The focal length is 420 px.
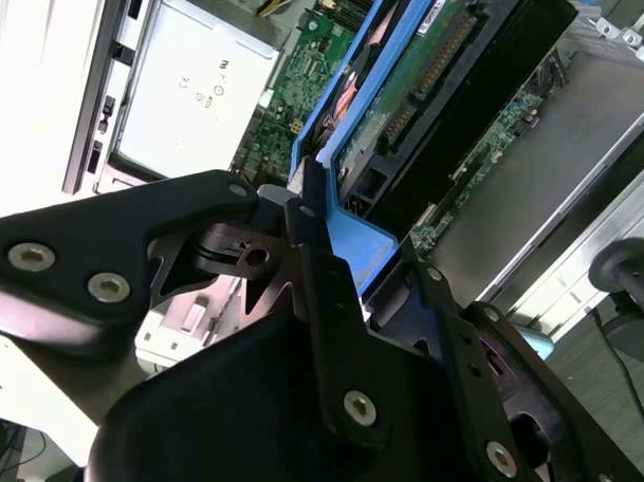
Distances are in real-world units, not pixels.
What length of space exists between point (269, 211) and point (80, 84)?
21.9 cm

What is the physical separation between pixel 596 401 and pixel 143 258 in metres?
2.384

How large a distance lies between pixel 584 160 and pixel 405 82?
0.838ft

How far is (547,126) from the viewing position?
15.63 inches

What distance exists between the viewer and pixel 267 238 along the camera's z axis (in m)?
0.106

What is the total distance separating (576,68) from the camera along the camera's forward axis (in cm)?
39.3

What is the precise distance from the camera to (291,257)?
3.84 inches

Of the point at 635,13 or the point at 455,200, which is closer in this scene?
the point at 635,13

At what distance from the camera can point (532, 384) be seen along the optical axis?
100 millimetres

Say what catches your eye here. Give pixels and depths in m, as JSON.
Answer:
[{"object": "disk", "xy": [430, 72], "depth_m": 0.122}]

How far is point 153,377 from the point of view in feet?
0.205

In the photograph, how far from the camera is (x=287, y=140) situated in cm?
43.8

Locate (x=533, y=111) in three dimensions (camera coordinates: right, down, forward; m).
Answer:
(0.211, -0.129, 0.414)

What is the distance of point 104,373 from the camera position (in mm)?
66

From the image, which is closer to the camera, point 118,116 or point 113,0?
point 113,0

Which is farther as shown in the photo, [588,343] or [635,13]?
[588,343]

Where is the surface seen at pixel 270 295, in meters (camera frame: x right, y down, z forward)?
(-0.013, 0.013, 0.102)

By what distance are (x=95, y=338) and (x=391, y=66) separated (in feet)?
0.400
